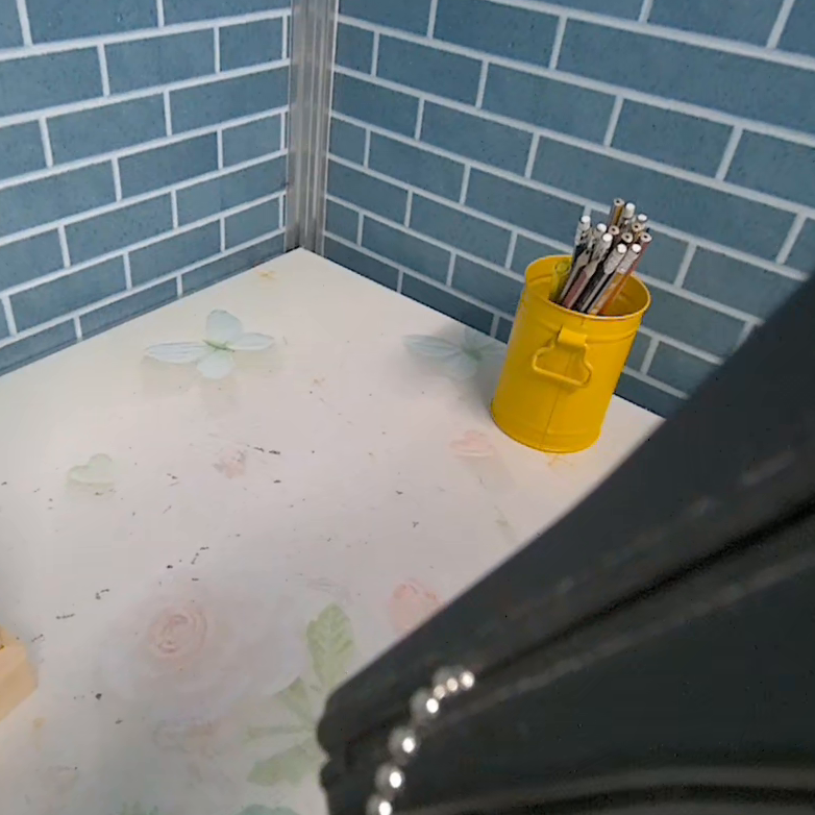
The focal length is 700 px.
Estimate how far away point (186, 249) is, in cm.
73.1
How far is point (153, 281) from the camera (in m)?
0.72
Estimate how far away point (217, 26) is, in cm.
64.0
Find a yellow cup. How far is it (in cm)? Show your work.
Pixel: (570, 351)
Edges: (509, 340), (621, 372)
Span in the image = √((621 − 509)² + (372 − 340)²) = 116 px
Real span ≈ 8.5 cm
Depth = focal length × real span / span in the image = 700 × 8.5 / 116 = 51.3 cm
